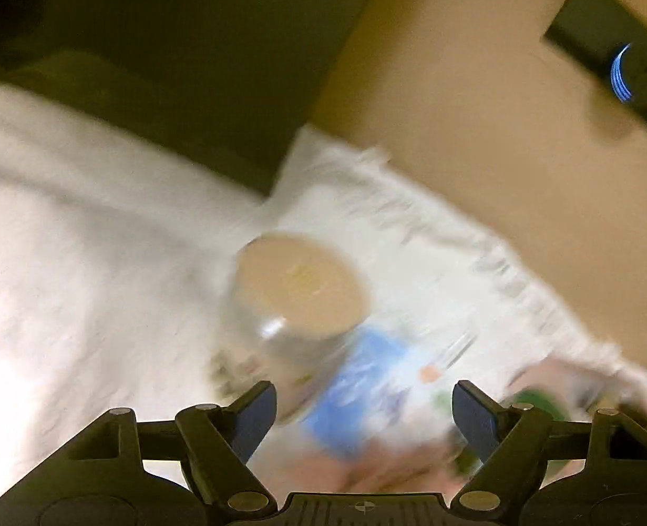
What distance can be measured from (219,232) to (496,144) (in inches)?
10.21

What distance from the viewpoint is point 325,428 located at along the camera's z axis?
0.253 meters

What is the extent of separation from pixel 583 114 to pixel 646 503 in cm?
35.8

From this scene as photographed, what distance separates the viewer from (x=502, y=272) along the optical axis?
35.1cm

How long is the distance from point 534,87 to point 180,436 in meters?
0.367

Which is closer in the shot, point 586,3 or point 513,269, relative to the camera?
point 586,3

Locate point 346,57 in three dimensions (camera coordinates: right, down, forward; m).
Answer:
(0.017, -0.190, 0.329)

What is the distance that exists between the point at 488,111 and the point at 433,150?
0.211 feet

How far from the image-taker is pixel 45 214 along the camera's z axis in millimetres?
229

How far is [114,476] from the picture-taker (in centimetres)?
6.2

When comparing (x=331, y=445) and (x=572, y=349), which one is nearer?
(x=331, y=445)

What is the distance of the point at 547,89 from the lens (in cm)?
29.1

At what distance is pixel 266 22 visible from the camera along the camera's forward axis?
0.221 meters

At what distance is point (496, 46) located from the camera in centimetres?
28.7

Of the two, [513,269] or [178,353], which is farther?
[513,269]

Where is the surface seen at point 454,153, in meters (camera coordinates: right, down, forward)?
(0.121, -0.106, 0.348)

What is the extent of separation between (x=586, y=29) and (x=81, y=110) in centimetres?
43.5

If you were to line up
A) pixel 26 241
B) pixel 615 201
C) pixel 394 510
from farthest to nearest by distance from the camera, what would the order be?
pixel 615 201, pixel 26 241, pixel 394 510

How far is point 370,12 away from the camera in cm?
30.2

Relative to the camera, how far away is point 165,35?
0.752ft

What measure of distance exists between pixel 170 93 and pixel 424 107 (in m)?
0.219

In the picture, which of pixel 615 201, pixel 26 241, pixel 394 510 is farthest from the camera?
pixel 615 201

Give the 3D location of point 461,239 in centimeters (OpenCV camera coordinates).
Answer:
(12.5, -2.3, 34.4)
